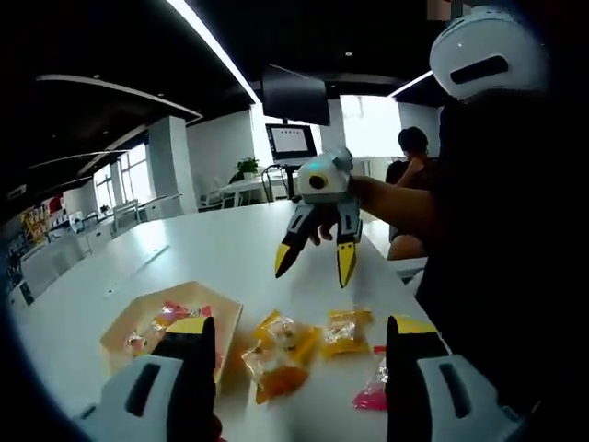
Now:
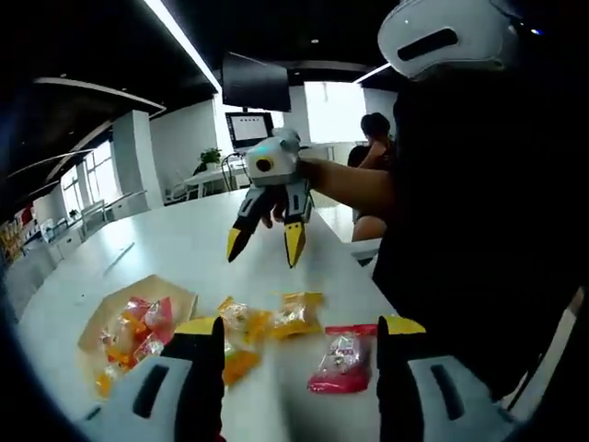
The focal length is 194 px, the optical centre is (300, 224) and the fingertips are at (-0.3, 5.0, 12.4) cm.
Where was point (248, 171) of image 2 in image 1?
[297, 186]
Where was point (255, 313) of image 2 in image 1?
[304, 329]
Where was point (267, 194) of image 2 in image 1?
[316, 211]
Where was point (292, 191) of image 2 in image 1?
[343, 210]
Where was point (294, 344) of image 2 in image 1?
[343, 363]
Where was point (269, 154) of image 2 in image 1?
[322, 171]
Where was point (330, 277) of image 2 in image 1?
[378, 297]
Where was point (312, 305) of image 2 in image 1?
[361, 324]
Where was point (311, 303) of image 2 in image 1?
[360, 322]
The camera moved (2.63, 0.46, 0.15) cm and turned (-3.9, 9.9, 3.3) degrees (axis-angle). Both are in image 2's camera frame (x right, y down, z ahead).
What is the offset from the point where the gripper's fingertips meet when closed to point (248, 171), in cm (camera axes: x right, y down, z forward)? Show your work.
Same point in image 1: (297, 186)
Lens distortion: too large to triangulate
Depth by eye ~ 27.5 cm
Right of the camera ~ -7.7 cm
Down from the camera ~ -7.9 cm
From the fingertips = (right, down, depth) - fingertips = (-7.7, -7.9, 27.5) - (-0.3, 5.0, 12.4) = (-7.4, -12.9, 15.1) cm
Between the fingers? no
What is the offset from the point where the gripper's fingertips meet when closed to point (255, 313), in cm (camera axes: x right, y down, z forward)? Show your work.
Same point in image 1: (304, 329)
Lens distortion: too large to triangulate
Depth by eye ~ 18.1 cm
Right of the camera ~ -4.6 cm
Down from the camera ~ 9.2 cm
From the fingertips = (right, down, depth) - fingertips = (-4.6, 9.2, 18.1) - (-0.3, 5.0, 12.4) = (-4.3, 4.2, 5.7) cm
Between the fingers? no
